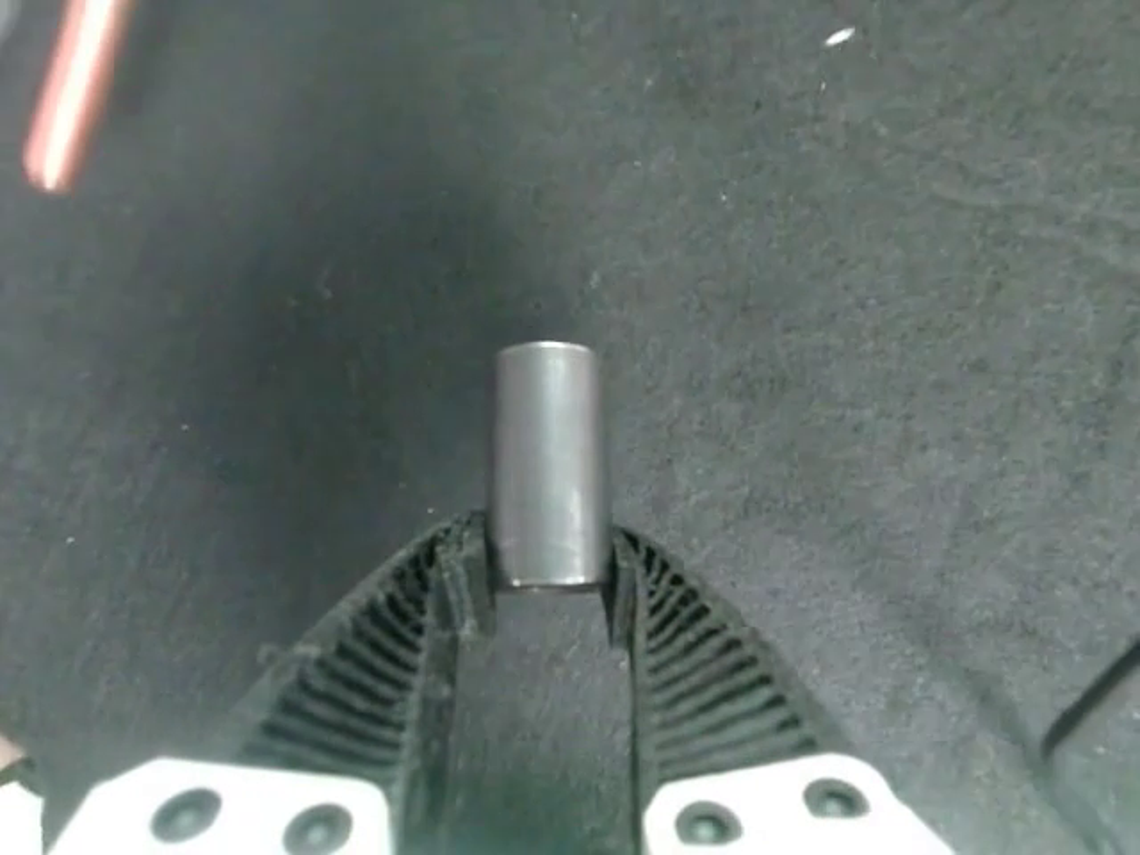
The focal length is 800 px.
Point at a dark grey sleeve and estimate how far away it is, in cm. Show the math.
Pixel: (542, 456)
Edges: (549, 341), (549, 588)
Apparent size = 588 - 341 = 247 px
True size ≈ 3.9 cm
Depth = focal length · true size / apparent size = 800 · 3.9 / 247 = 12.6 cm
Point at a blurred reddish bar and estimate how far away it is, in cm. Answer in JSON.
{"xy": [72, 97], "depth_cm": 19.8}
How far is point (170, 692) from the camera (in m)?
0.187
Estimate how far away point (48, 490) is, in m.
0.193
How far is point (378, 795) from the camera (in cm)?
7.6
